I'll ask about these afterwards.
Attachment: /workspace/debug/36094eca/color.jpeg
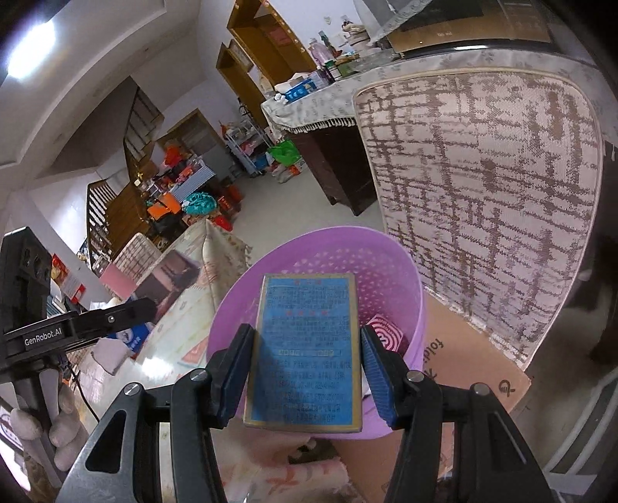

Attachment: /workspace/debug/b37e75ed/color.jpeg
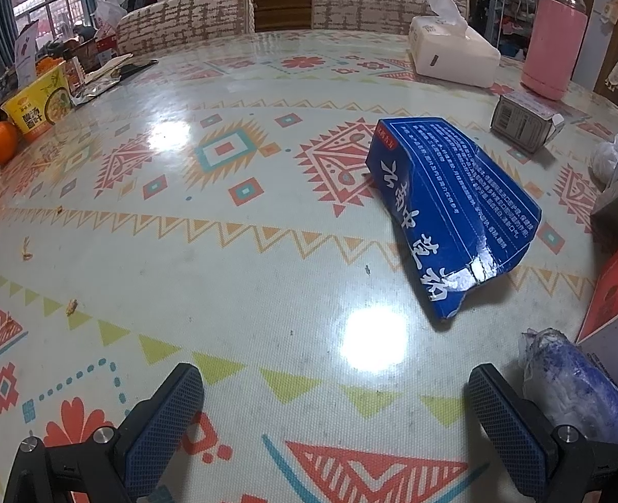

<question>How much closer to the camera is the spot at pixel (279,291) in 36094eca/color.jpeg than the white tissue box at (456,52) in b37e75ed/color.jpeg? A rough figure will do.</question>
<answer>135 mm</answer>
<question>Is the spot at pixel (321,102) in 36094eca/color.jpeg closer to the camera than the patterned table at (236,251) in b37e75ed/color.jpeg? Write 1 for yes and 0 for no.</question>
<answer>0</answer>
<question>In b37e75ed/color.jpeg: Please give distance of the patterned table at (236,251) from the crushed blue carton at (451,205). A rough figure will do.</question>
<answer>around 106 mm</answer>
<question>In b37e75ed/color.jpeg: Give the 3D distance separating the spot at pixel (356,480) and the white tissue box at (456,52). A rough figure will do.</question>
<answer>around 370 mm</answer>
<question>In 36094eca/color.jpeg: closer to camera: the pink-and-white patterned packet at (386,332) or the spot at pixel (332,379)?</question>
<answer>the spot at pixel (332,379)</answer>
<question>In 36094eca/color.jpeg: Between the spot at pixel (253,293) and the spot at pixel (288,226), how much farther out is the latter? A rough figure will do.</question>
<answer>around 1771 mm</answer>
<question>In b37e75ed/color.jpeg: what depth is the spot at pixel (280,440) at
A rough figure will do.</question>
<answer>around 98 mm</answer>
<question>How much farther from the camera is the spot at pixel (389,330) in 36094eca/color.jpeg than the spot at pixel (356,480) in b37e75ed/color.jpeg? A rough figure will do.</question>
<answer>213 mm</answer>
